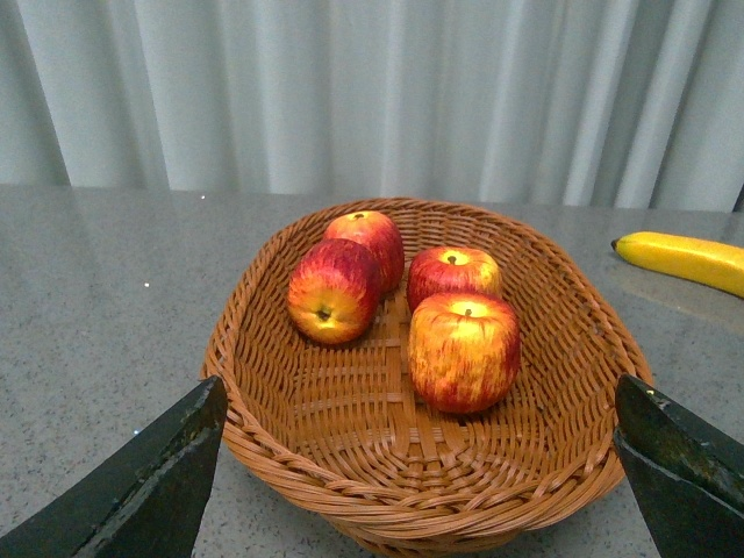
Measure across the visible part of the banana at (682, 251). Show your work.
True size ~ 4.1 cm
Edges: (675, 276), (687, 237)
Size in the image = sqrt((687 - 675)**2 + (276 - 237)**2) = 41 px
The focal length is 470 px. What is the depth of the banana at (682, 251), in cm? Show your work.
Depth = focal length * true size / size in the image = 470 * 4.1 / 41 = 47.0 cm
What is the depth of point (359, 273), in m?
0.320
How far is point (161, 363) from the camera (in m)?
0.340
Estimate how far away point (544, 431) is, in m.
0.271
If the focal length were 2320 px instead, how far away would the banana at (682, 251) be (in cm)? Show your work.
Depth = focal length * true size / size in the image = 2320 * 4.1 / 41 = 232.0 cm
